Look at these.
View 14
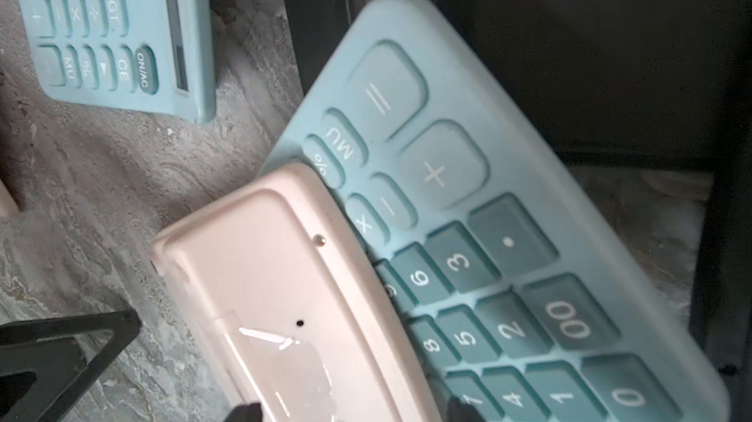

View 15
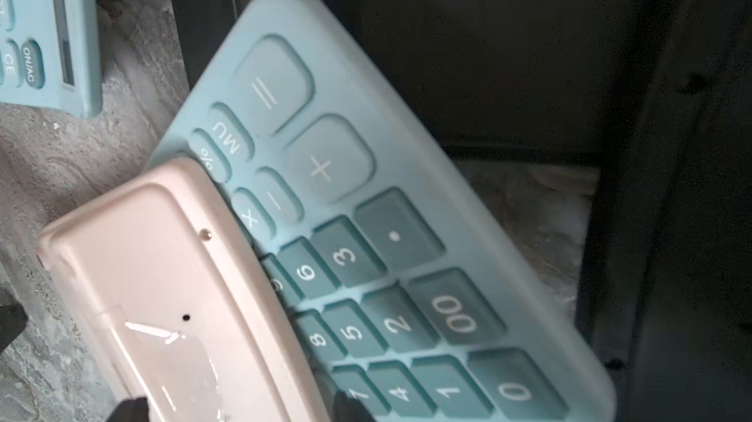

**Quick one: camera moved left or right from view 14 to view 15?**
Right

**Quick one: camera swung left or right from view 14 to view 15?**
Right

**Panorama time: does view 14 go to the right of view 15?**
No

